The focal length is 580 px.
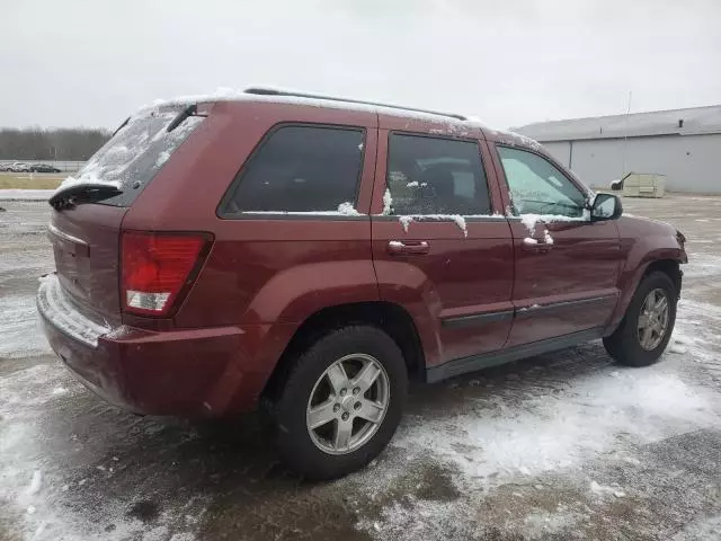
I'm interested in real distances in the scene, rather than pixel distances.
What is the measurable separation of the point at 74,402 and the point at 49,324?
1042 mm

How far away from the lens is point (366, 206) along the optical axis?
2963 mm

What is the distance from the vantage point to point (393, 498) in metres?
2.84

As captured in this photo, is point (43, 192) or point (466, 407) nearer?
point (466, 407)

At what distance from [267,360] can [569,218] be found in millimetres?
2426

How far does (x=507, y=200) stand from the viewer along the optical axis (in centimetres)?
364

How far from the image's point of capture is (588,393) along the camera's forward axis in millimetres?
4188

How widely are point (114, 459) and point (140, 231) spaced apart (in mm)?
1454

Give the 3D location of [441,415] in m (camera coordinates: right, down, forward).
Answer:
(0.52, 0.93, 3.76)

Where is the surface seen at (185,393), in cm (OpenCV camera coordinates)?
(-75, 53, 250)

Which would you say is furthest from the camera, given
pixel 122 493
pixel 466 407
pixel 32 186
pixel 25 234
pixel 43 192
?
pixel 32 186

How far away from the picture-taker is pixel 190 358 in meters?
2.45

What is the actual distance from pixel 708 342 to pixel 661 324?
0.94m

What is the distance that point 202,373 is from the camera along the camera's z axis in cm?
249

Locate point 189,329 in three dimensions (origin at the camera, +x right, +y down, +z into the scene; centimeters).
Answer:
(-72, 25, 244)

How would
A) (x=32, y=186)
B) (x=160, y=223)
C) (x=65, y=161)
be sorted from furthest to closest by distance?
1. (x=65, y=161)
2. (x=32, y=186)
3. (x=160, y=223)

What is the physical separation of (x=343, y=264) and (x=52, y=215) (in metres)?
1.71

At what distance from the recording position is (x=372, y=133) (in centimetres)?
307

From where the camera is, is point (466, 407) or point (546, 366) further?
point (546, 366)

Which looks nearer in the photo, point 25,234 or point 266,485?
point 266,485

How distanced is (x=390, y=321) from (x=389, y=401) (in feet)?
1.40

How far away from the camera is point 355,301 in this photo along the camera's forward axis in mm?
2836

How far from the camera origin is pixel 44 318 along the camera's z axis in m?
3.06
